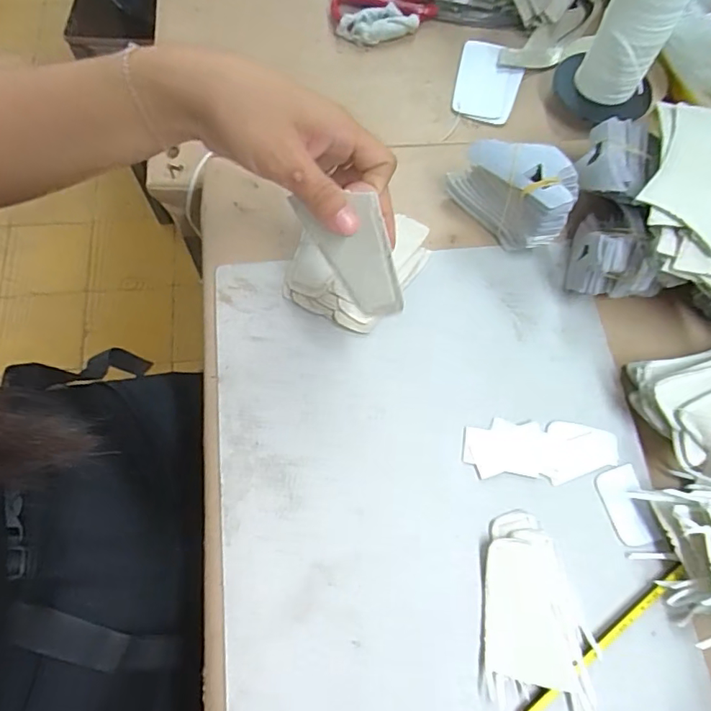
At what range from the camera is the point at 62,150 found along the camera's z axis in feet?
1.016

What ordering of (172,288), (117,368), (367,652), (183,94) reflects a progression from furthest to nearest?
1. (172,288)
2. (117,368)
3. (367,652)
4. (183,94)

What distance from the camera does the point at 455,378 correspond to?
0.392 meters

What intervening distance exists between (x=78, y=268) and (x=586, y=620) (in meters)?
1.282

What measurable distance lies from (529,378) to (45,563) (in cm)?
34.7

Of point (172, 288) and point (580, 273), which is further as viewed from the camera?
point (172, 288)

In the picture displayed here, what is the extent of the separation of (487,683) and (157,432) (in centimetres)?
32.4

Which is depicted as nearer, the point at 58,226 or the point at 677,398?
the point at 677,398

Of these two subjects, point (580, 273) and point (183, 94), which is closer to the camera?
point (183, 94)

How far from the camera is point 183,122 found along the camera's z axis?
0.947ft

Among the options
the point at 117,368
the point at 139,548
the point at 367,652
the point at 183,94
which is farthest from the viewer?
the point at 117,368

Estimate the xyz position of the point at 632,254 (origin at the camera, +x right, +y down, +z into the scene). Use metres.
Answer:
(0.202, -0.074, 0.378)

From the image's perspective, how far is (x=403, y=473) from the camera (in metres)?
0.365

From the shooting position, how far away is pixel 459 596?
33.8 cm

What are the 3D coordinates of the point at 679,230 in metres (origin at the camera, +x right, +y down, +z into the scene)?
(0.219, -0.084, 0.350)

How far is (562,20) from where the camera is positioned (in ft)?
1.851

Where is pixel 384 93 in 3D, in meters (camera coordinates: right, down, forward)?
(0.030, -0.273, 0.540)

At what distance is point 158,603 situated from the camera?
366 millimetres

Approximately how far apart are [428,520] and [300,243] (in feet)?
0.772

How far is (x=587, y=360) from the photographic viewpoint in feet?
1.332

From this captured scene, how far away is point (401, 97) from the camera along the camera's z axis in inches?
21.21

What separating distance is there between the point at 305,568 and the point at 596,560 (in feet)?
0.644
